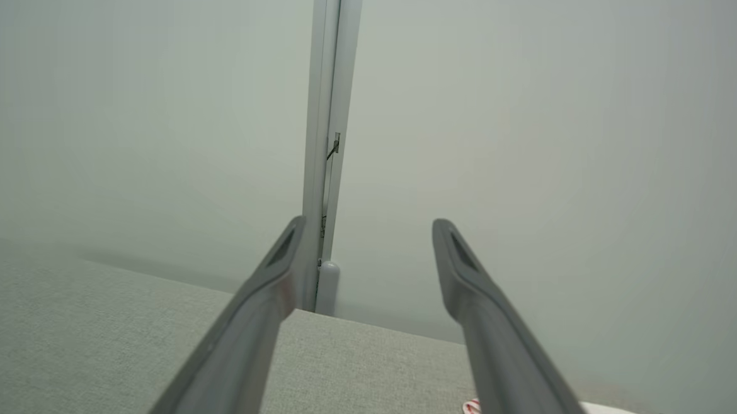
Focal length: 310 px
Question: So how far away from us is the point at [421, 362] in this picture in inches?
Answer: 12.5

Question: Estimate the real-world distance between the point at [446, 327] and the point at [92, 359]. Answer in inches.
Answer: 22.9

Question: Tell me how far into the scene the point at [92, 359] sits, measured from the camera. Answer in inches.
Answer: 10.0

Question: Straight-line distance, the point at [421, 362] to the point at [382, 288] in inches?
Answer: 12.7

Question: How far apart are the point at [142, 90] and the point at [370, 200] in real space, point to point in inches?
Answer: 17.2

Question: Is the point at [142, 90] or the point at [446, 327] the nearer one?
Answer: point at [142, 90]

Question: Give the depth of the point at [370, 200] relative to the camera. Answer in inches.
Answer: 22.0

